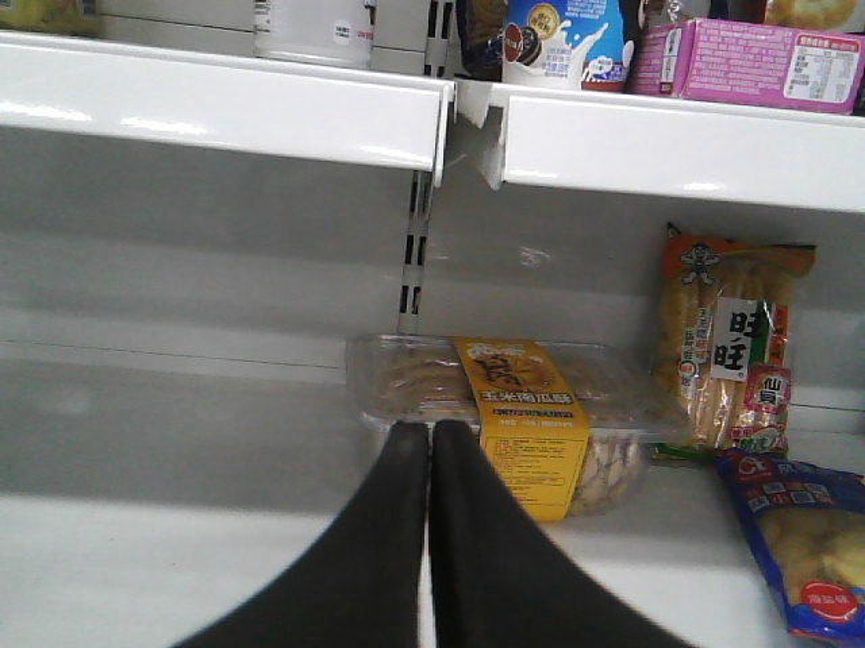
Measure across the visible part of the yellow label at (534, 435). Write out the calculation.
Actual size ≈ 15.6 cm
Opposite edges: (510, 340), (557, 520)
Size in the image = √((557 − 510)² + (520 − 340)²) = 186 px
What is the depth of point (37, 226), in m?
0.612
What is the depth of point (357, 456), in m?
0.543
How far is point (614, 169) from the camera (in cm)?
22.9
